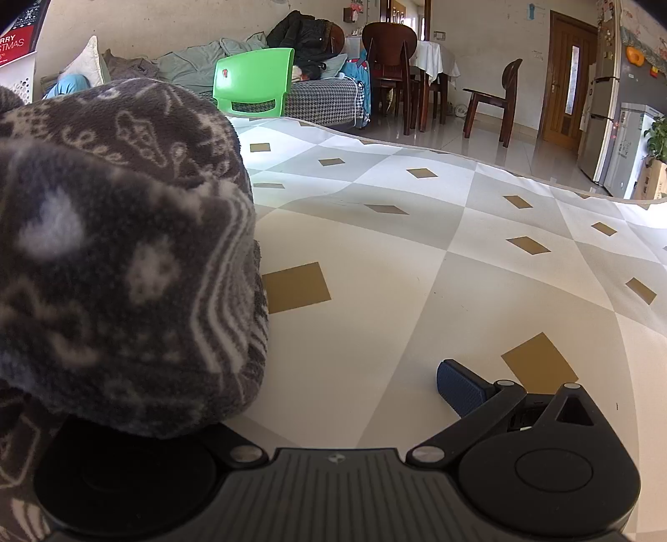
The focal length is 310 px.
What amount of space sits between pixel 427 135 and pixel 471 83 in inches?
82.73

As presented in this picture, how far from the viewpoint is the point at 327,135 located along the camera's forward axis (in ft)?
2.233

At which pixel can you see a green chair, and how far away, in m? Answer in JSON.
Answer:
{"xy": [254, 83], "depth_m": 0.746}

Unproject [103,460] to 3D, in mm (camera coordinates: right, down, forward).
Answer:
(-48, 35, 43)

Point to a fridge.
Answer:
(604, 104)

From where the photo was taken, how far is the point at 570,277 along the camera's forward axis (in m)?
0.232

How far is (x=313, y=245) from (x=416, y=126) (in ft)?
7.854

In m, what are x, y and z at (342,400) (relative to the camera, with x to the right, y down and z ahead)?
(0.003, 0.053, 0.143)

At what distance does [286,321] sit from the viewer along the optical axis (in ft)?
0.607

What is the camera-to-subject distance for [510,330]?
0.572ft

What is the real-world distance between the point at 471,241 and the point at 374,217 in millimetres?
101

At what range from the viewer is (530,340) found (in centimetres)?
16.7

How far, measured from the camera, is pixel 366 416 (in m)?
0.136

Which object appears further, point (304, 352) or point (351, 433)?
point (304, 352)

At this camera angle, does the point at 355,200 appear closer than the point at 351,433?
No

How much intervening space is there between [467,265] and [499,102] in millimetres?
2574

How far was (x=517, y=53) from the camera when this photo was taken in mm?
2626

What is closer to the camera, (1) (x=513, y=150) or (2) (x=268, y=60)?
(2) (x=268, y=60)

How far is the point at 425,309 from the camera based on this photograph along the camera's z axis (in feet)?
0.628
